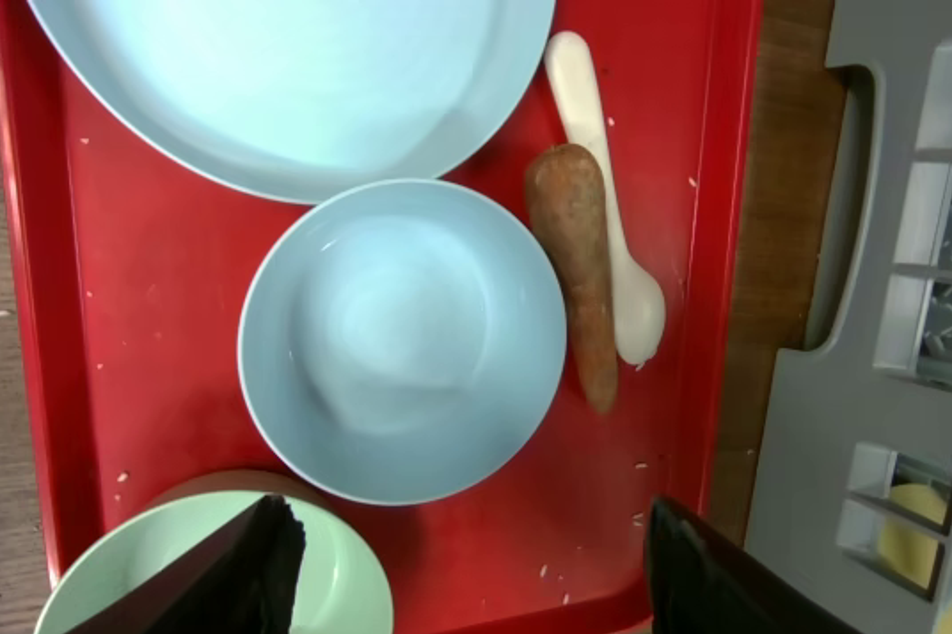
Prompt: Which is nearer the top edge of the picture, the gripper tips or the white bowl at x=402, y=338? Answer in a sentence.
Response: The white bowl at x=402, y=338 is closer to the top edge than the gripper tips.

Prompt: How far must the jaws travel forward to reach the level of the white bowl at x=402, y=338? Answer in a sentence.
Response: The forward offset of the white bowl at x=402, y=338 from the gripper's fingertips along the approach axis is 15.1 cm.

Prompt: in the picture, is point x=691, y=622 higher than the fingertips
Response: No.

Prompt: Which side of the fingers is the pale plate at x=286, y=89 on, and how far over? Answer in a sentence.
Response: To line the gripper up with the pale plate at x=286, y=89, it needs to move 7.1 cm left.

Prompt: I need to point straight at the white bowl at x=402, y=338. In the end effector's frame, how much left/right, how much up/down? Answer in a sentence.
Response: To line the gripper up with the white bowl at x=402, y=338 in its own frame, it should move 3.0 cm left and 4.5 cm down.

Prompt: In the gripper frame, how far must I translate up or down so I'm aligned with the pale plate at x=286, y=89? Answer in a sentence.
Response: The gripper's vertical error to the pale plate at x=286, y=89, expressed in its own frame, is 5.5 cm up.

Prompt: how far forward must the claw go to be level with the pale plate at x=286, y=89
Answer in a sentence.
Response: The along-axis distance from the fingertips to the pale plate at x=286, y=89 works out to 16.5 cm.

